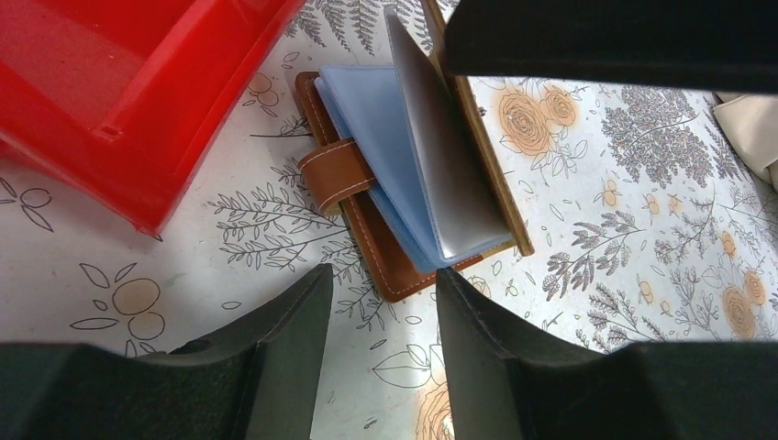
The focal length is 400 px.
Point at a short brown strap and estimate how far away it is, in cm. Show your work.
Position in the image: (336, 171)
Endpoints: (311, 190), (364, 160)
Size in pixels = sqrt((364 - 311)**2 + (190 - 160)**2) = 61 px
Physical size ~ 2.3 cm
Depth = focal length * physical size / size in pixels = 400 * 2.3 / 61 = 15.1 cm
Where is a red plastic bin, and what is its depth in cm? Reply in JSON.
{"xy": [125, 101], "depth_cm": 9.7}
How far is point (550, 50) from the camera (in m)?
0.078
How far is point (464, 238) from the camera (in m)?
0.135
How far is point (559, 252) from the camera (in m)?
0.216
